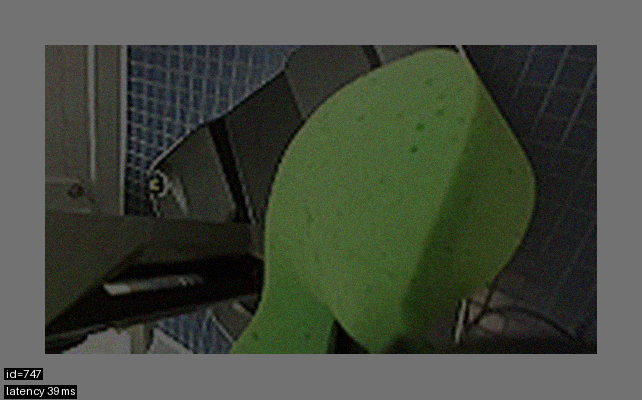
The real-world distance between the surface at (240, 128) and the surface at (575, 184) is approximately 64 cm.
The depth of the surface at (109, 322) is 19 cm.
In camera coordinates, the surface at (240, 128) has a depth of 58 cm.
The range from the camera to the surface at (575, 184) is 52 cm.
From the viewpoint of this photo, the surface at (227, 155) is 57 cm away.
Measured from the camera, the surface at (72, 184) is 99 cm away.
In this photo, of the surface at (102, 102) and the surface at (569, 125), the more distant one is the surface at (102, 102).
